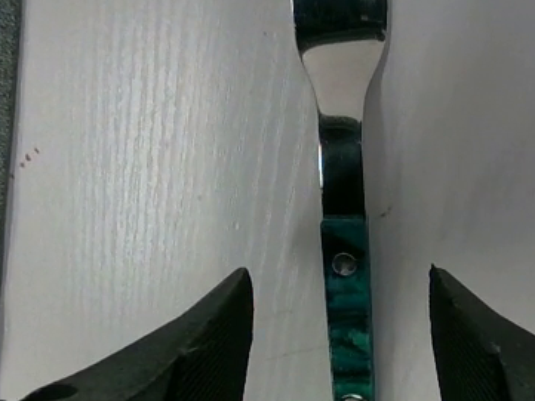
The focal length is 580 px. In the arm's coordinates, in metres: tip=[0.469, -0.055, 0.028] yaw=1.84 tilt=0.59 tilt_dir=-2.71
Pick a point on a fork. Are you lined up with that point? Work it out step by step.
Fork: pixel (340, 6)
Going straight down, the gripper lands at: (340, 270)
Error right in the image ≈ 0.000 m
Error up in the image ≈ 0.066 m
Image right, in the arm's axes = (cos(yaw), sin(yaw)) = (cos(1.84), sin(1.84)) = (-0.266, 0.964)
Image up, in the arm's axes = (-sin(yaw), cos(yaw)) = (-0.964, -0.266)
Move = error right · image right + error up · image up = 0.000 · (-0.266, 0.964) + 0.066 · (-0.964, -0.266) = (-0.064, -0.018) m
New position = tip + move = (0.469, -0.055) + (-0.064, -0.018) = (0.405, -0.073) m
Length of the move = √((-0.064)² + (-0.018)²) = 0.066 m
Lined up (within 0.02 m)? 0.066 ≥ 0.02, so no
